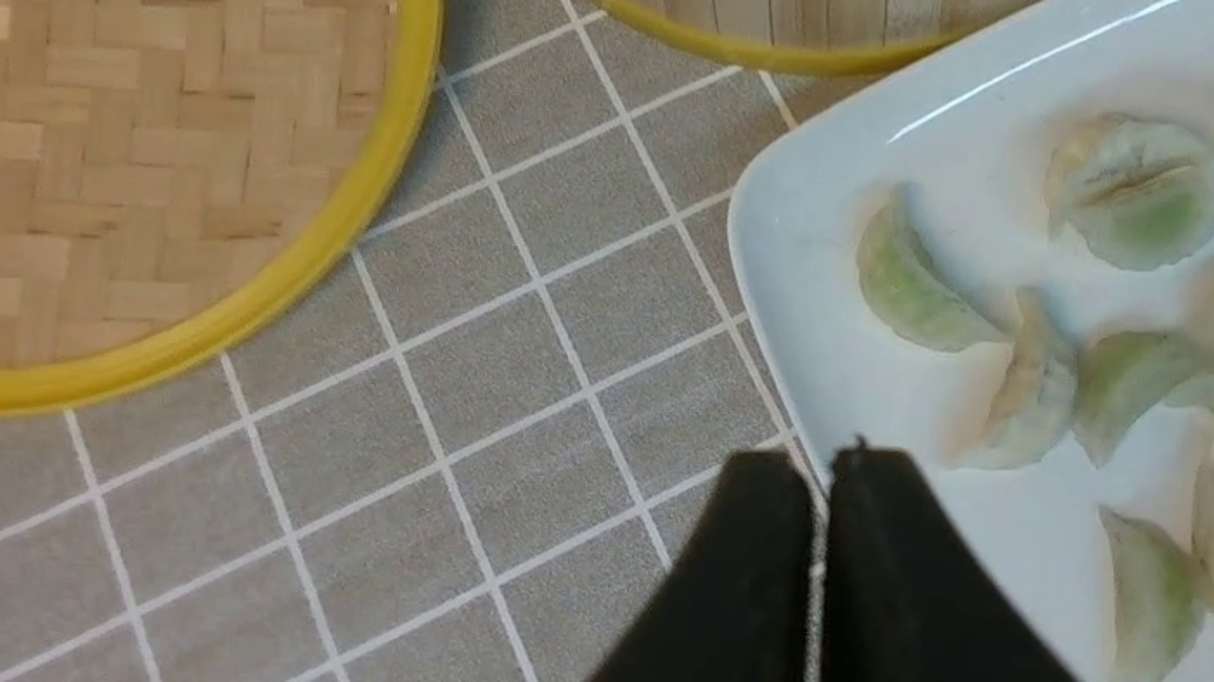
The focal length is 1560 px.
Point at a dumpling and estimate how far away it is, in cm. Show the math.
Position in the image: (910, 296)
Endpoints: (868, 224), (956, 350)
Span in the image = √((956 − 868)² + (350 − 224)²) = 154 px
Physical span ≈ 4.5 cm
Depth = focal length × physical span / span in the image = 1560 × 4.5 / 154 = 45.6 cm
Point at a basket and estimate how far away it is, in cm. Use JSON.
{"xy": [755, 2], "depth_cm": 46.7}
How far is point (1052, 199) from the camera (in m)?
0.471
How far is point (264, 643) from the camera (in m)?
0.446
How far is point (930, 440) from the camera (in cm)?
45.5
